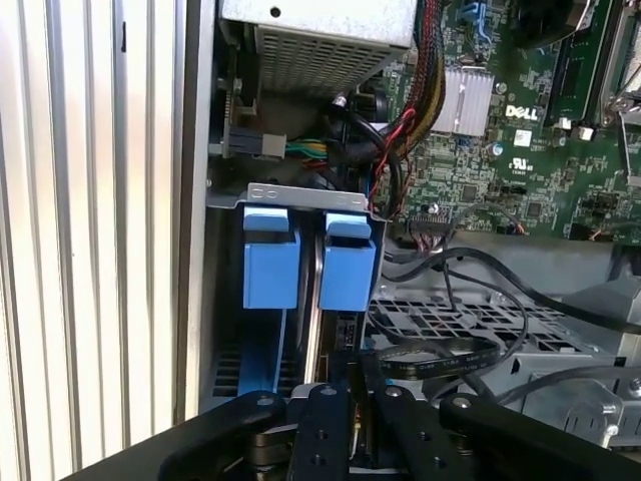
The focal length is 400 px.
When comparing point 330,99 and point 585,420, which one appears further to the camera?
point 330,99

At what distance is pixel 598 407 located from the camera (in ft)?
0.645

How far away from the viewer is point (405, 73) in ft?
0.885

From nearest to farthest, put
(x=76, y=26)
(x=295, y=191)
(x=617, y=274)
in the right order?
(x=295, y=191) → (x=76, y=26) → (x=617, y=274)

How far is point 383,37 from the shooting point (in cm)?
13.0

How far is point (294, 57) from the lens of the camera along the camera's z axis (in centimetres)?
15.9

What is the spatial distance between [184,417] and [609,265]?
1.214ft

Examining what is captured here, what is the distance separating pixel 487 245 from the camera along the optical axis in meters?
0.325

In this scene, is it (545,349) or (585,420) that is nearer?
(585,420)

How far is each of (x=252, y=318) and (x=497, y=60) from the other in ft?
0.843

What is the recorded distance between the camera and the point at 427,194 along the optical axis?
0.971 feet

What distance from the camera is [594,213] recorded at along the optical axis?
1.049ft

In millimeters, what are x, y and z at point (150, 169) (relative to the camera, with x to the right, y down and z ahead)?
(-121, -54, 282)

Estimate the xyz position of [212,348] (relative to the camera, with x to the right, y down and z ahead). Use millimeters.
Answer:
(-61, 58, 224)

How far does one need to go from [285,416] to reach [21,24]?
0.298 m

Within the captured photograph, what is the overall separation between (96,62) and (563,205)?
1.183ft

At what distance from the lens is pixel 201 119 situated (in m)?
0.124

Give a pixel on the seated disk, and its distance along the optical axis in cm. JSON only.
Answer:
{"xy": [338, 274], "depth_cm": 15.5}
